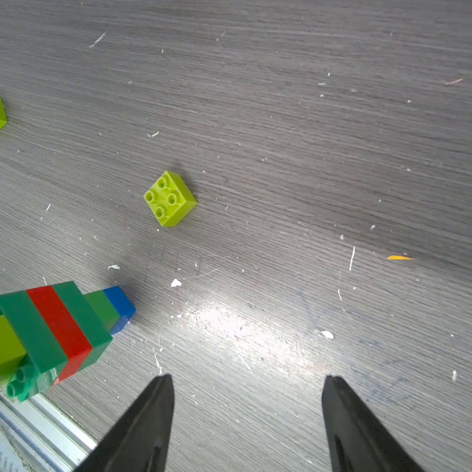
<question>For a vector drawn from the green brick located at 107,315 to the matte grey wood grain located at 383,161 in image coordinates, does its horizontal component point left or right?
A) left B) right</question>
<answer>B) right</answer>
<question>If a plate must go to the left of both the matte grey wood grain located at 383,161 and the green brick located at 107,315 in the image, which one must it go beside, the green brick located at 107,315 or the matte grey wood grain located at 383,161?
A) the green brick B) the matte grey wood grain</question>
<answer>A) the green brick</answer>
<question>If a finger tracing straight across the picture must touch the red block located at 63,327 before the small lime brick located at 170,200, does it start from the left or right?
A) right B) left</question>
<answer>B) left</answer>
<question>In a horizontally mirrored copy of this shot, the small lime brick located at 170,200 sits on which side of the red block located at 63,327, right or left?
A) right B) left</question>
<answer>B) left</answer>
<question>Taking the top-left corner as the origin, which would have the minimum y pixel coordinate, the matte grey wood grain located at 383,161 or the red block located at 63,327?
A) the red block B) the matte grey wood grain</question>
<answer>B) the matte grey wood grain</answer>
